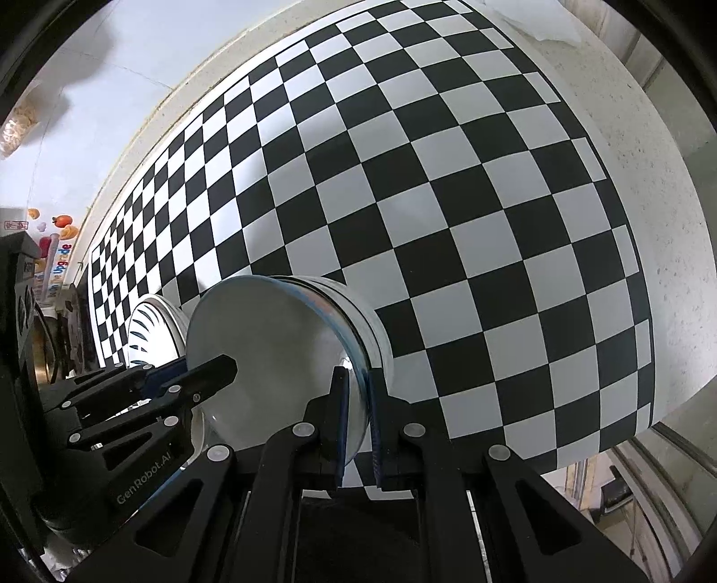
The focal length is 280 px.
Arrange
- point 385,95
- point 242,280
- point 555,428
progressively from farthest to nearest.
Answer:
point 385,95 → point 555,428 → point 242,280

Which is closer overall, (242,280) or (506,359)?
(242,280)

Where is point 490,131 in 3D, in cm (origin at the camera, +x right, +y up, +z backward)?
(10.2, 13.2, -16.3)

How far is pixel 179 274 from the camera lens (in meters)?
0.288

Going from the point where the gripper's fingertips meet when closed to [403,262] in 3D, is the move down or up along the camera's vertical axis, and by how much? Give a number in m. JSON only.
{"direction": "up", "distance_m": 0.067}

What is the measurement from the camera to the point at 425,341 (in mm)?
195

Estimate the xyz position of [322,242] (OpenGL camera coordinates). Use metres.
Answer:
(-0.028, 0.050, -0.217)

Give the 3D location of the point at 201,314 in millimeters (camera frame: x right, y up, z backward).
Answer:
(-93, -6, -147)

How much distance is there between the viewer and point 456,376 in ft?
0.618

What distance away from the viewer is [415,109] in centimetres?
18.1

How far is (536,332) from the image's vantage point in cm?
16.5

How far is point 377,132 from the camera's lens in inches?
7.62

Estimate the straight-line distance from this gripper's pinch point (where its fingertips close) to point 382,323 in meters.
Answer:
0.081

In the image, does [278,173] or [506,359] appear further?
[278,173]

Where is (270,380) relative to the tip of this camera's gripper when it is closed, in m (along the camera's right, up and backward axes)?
(-0.058, -0.013, -0.041)

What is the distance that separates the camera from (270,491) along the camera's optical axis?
0.051 m

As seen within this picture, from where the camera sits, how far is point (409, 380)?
0.201m

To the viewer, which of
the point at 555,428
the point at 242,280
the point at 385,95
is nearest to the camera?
the point at 242,280

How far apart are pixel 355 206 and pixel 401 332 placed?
0.334ft

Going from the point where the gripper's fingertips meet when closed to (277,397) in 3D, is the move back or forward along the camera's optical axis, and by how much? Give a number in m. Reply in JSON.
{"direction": "forward", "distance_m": 0.039}

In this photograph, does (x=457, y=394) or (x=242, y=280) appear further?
(x=457, y=394)

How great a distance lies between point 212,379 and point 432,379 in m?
0.150

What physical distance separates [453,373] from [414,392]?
34mm

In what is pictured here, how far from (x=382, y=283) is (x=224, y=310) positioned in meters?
0.112

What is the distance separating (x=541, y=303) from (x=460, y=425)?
0.109 meters

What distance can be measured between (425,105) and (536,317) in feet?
0.610

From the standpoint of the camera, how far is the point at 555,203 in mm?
152
